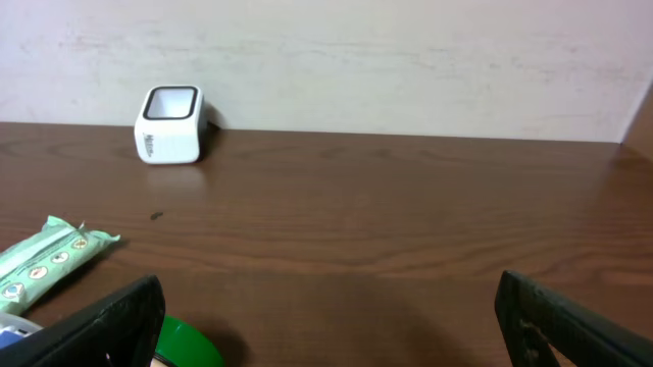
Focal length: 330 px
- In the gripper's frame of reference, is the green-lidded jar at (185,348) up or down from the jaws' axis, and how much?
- down 95 mm
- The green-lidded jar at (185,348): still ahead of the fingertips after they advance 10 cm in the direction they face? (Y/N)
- N
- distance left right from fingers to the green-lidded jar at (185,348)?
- left 80 mm
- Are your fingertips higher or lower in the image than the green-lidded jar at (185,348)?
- higher
